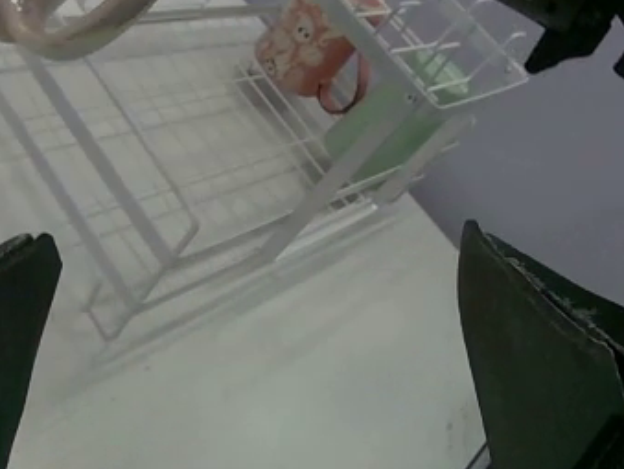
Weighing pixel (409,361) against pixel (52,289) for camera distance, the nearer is pixel (52,289).
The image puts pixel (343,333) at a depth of 62.9 cm.
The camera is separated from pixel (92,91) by 62.5 cm.
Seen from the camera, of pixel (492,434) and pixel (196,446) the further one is pixel (196,446).
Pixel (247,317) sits 57.7 cm from the camera.
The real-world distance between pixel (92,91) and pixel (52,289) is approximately 51.1 cm.
